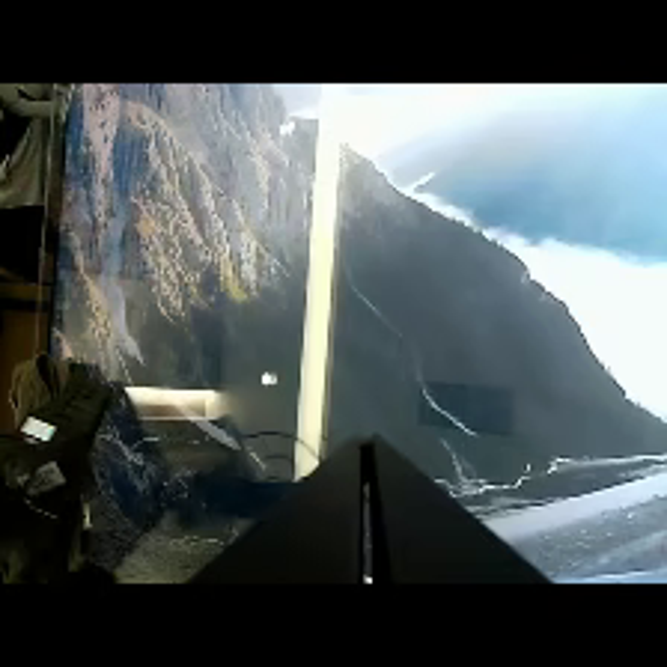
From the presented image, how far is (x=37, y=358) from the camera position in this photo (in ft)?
3.455

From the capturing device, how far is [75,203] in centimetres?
98.5

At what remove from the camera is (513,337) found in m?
0.495

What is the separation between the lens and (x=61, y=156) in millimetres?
1030

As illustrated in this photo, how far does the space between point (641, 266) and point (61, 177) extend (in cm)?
84.1

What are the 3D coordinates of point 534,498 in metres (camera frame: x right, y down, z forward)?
(0.171, 0.091, 0.478)

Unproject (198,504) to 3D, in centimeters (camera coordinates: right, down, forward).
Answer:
(-10.1, 14.8, 74.5)

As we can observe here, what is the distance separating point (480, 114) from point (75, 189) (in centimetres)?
65.3

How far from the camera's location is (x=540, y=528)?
0.475 meters

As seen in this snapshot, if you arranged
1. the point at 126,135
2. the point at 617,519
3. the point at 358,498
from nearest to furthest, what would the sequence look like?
the point at 358,498 < the point at 617,519 < the point at 126,135

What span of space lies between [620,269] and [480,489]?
182 mm

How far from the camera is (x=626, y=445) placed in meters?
0.438

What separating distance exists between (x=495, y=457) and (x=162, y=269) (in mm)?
479

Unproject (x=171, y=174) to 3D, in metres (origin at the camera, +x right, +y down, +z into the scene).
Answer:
(-0.143, -0.234, 0.817)

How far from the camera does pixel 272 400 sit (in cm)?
67.1

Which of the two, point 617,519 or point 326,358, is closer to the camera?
point 617,519

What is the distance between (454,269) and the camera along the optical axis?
0.533m

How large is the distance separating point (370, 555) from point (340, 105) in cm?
55.0

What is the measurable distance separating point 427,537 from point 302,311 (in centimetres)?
54.6

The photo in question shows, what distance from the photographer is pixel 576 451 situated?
1.508 feet

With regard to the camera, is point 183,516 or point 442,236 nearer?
point 442,236

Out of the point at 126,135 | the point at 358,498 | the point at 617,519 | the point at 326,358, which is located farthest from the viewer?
the point at 126,135
